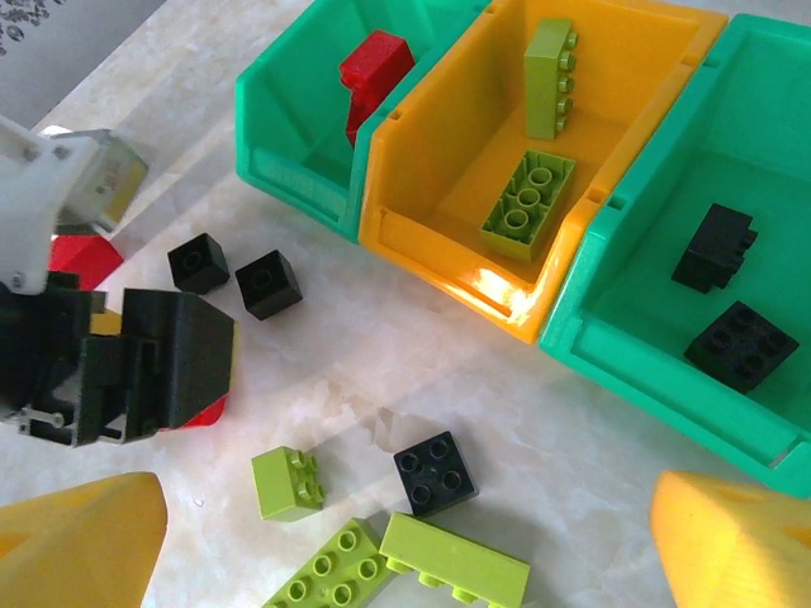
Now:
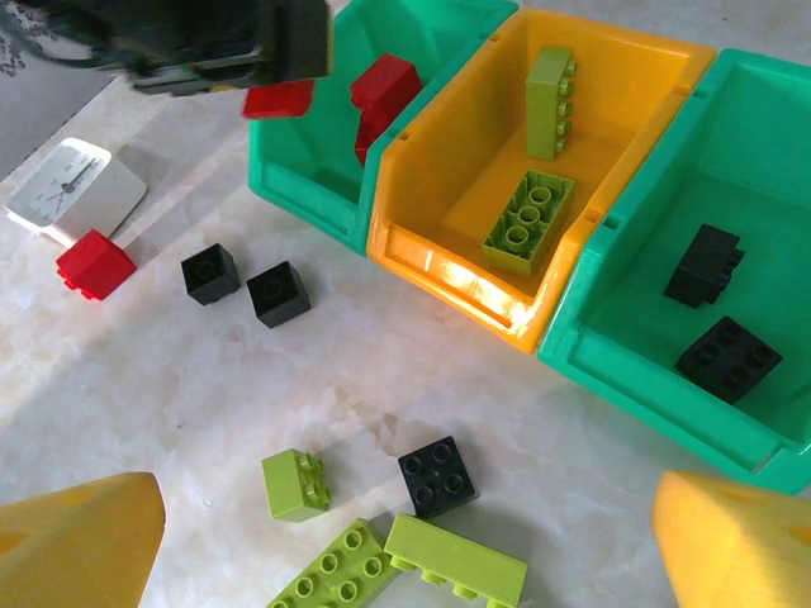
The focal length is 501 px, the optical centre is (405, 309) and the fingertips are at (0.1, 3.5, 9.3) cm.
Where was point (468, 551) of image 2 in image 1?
[467, 552]
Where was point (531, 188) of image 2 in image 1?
[531, 169]
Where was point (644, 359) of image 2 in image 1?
[651, 347]
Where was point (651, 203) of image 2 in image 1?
[659, 181]
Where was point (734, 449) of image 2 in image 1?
[748, 442]
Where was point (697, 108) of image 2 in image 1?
[707, 79]
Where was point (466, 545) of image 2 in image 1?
[465, 546]
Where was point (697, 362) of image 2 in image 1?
[708, 350]
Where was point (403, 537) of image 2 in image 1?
[399, 538]
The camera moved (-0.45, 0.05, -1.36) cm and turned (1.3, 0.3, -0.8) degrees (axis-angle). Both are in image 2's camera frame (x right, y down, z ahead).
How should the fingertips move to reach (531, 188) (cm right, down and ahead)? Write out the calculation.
Same point in image 1: (531, 169)
Lens distortion: small
With the camera's turn undone = (531, 169) rotated by (-1.3, -0.3, 0.8) degrees = (529, 183)
Parallax in y = 183 - 188 = -5 px, too small to triangulate
Depth by eye: about 32.2 cm
Right of the camera = (x - centre x) * depth / focal length = (531 - 405) * 32.2 / 501 = 8.1 cm
Down from the camera = (y - centre y) * depth / focal length = (188 - 309) * 32.2 / 501 = -7.8 cm
From the fingertips = (right, down, depth) - fingertips = (8.1, -7.8, 32.2) - (0.1, 3.5, 9.3) = (8.0, -11.3, 22.9) cm
Between the fingers? no
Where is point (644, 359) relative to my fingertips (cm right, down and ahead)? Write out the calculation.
Same point in image 1: (651, 347)
Lens distortion: small
With the camera's turn undone = (651, 347) rotated by (-1.3, -0.3, 0.8) degrees = (648, 362)
Parallax in x = 648 - 644 = 4 px, too small to triangulate
Depth by eye: about 22.8 cm
Right of the camera = (x - centre x) * depth / focal length = (644 - 405) * 22.8 / 501 = 10.9 cm
Down from the camera = (y - centre y) * depth / focal length = (359 - 309) * 22.8 / 501 = 2.3 cm
From the fingertips = (right, down, depth) - fingertips = (10.9, 2.3, 22.8) - (0.1, 3.5, 9.3) = (10.8, -1.2, 13.5) cm
Between the fingers? no
